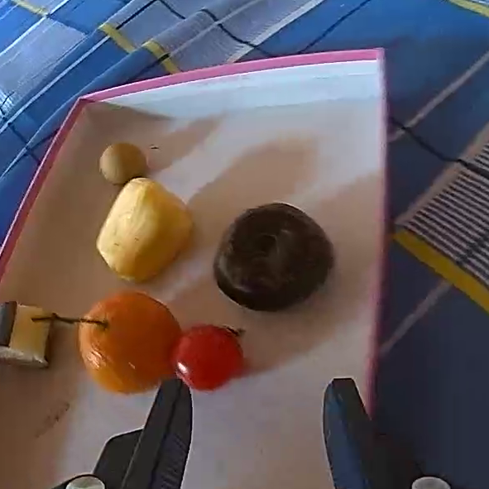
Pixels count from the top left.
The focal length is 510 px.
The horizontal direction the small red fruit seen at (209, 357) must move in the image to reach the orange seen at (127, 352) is left.
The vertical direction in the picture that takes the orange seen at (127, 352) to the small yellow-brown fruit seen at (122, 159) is up.
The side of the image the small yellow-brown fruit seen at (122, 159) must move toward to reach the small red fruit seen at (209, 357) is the right.
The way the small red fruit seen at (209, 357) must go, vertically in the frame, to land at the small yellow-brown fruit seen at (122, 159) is up.
